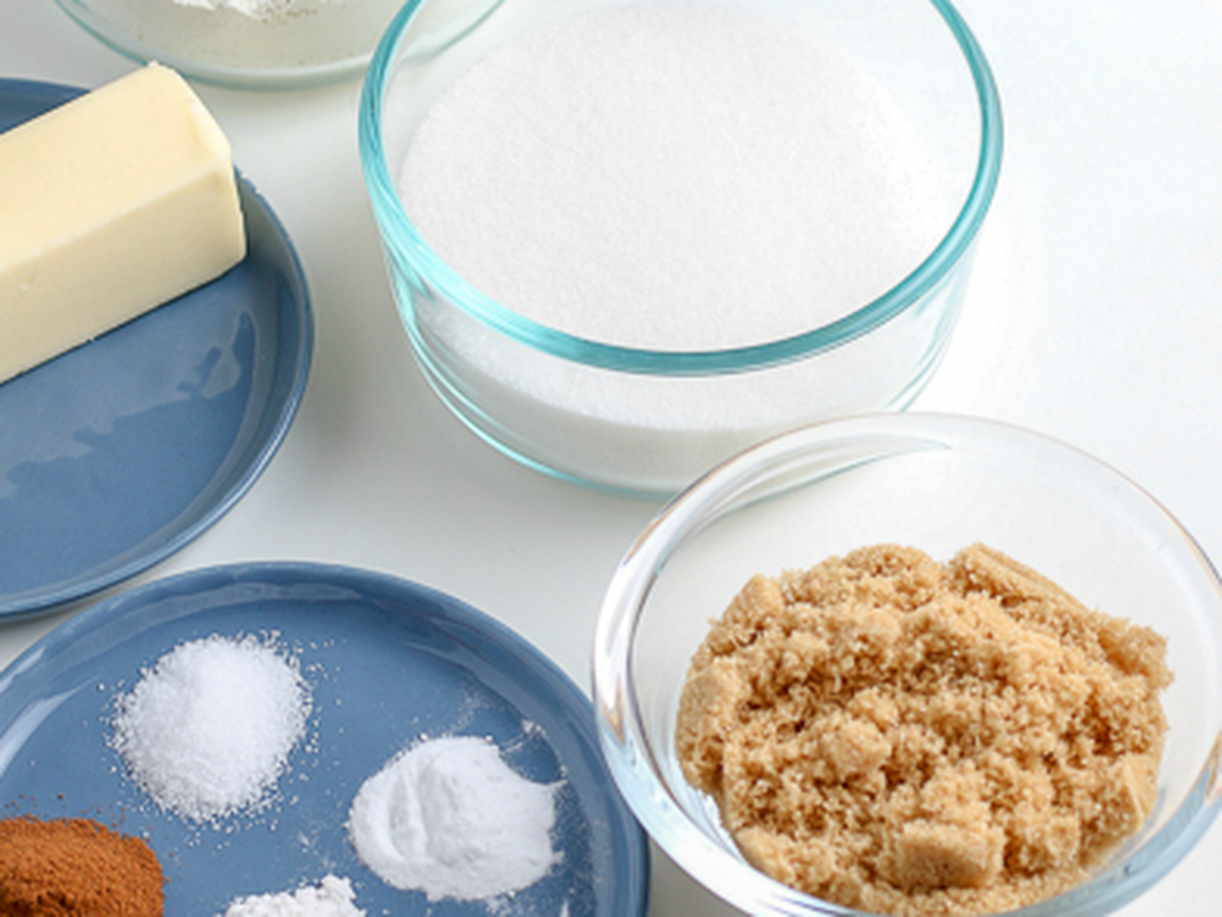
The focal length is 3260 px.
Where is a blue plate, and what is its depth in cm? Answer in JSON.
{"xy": [288, 846], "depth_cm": 61.7}
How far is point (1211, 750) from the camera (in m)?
0.580
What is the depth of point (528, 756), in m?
0.624
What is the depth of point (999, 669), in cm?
58.9
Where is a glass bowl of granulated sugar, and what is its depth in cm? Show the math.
Location: (674, 182)
Endpoints: (388, 251), (999, 107)
Size in pixels = √((999 - 388)² + (251 - 107)²) = 628 px
True size ≈ 13.1 cm
Distance from the camera = focal length · true size / size in pixels = 3260 · 13.1 / 628 = 68.0 cm
